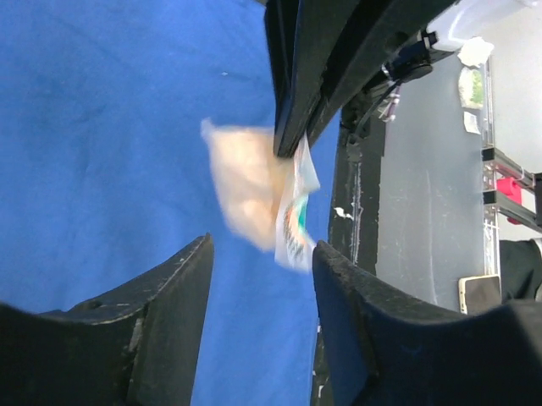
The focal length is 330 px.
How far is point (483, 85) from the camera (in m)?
0.846
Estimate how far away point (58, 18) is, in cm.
28.9
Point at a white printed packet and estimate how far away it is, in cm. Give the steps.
Position in the image: (264, 189)
Edge pixels: (252, 128), (287, 266)
Span in the image = sqrt((287 - 252)^2 + (266 - 128)^2) = 142 px
True span: about 8.3 cm
Distance = focal length * true span / span in the image = 330 * 8.3 / 142 = 19.3 cm
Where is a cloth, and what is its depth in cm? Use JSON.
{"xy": [112, 84], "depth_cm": 30.9}
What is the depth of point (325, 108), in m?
0.146
